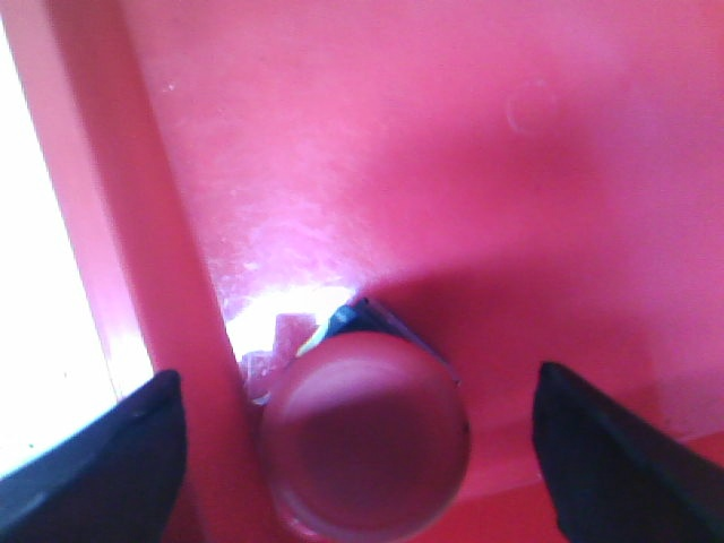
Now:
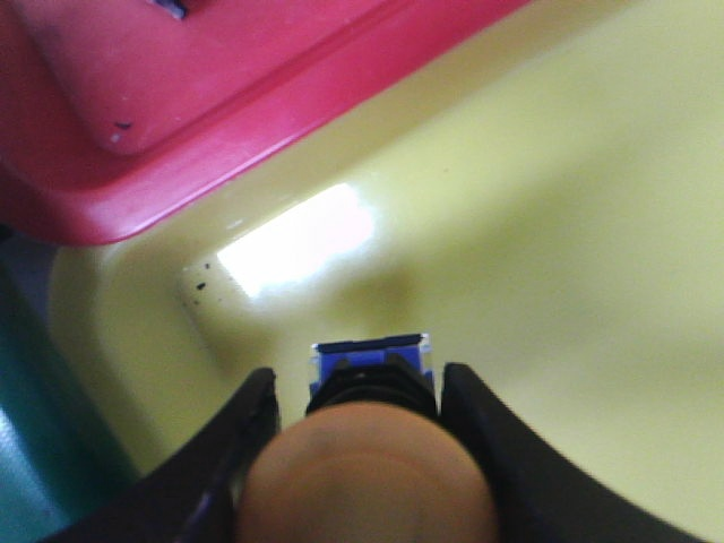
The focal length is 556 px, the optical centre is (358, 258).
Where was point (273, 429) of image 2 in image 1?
on the gripper
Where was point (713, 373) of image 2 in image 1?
out of view
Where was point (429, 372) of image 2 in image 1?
moved
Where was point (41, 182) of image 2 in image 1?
out of view
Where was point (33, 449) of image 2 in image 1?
out of view
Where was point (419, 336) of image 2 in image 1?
moved
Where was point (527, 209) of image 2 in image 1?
out of view
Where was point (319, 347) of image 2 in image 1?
moved
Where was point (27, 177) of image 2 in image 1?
out of view
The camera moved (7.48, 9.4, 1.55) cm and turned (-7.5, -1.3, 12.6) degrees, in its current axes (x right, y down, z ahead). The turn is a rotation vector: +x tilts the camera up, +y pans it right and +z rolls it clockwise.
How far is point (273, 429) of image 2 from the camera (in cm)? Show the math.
Same point in image 1: it moves with the camera, so can't triangulate
Depth by eye: about 10.1 cm
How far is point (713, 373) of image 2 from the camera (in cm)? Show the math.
Same point in image 1: out of view, so can't triangulate
Depth by eye: about 16.9 cm
